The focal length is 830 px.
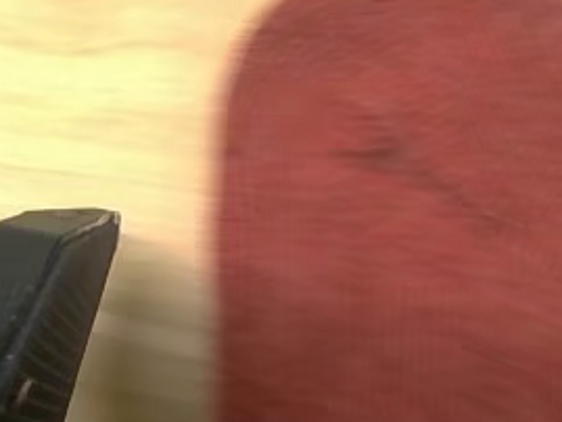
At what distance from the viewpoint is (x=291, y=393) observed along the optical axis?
0.094m

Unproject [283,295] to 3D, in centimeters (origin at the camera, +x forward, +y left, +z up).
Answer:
(9.9, 0.0, -1.0)

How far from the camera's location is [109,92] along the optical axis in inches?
4.92

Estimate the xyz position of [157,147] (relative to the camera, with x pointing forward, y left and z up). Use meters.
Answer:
(0.116, 0.017, 0.009)

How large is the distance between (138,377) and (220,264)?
17 mm

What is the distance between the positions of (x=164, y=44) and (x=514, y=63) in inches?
2.10

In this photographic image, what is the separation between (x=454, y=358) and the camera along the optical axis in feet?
0.319

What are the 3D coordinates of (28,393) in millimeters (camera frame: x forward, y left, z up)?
(67, 21, -15)

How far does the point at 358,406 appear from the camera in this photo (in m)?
0.094

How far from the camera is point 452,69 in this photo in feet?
0.368

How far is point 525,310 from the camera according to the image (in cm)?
10.1

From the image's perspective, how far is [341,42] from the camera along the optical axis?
11.7 centimetres

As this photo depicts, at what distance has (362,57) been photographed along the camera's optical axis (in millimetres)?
115

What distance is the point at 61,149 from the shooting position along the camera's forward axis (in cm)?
12.0

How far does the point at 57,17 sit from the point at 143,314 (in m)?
0.058

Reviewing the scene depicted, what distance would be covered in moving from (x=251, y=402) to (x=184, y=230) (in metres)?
0.023

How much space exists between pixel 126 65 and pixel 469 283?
0.204 feet
